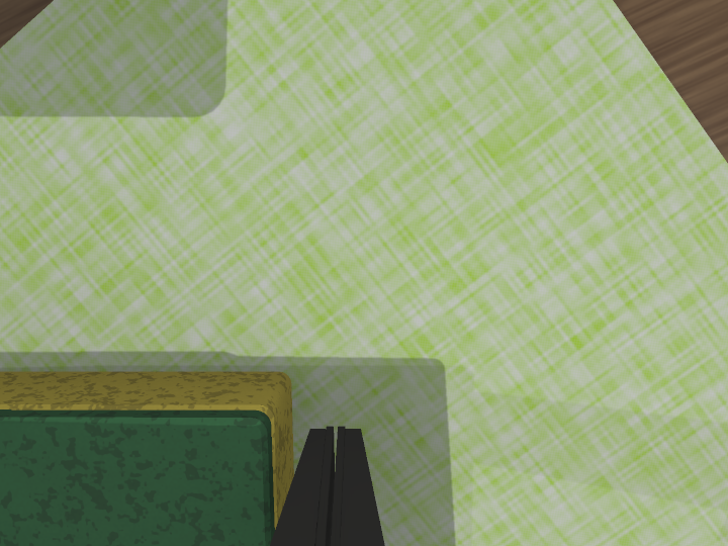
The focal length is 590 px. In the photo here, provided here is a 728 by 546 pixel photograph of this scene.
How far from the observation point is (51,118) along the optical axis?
5.54 inches

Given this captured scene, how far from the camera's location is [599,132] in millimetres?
137

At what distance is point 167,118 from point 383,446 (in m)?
0.096

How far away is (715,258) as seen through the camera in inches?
5.50

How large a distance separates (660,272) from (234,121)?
108 millimetres

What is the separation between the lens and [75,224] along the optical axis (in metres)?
0.144

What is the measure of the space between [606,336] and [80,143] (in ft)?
0.446

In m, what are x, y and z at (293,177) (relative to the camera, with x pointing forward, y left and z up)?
(0.141, 0.017, 0.023)

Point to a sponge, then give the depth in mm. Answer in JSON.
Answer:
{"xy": [144, 457], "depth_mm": 116}

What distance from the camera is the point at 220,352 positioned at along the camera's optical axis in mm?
147

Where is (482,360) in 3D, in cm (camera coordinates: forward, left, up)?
(14.5, -2.9, -2.2)

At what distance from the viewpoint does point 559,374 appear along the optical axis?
14.5 centimetres

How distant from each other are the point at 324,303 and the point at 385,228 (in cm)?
2.4

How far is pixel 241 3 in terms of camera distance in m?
0.136

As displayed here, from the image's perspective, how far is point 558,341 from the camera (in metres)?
0.144
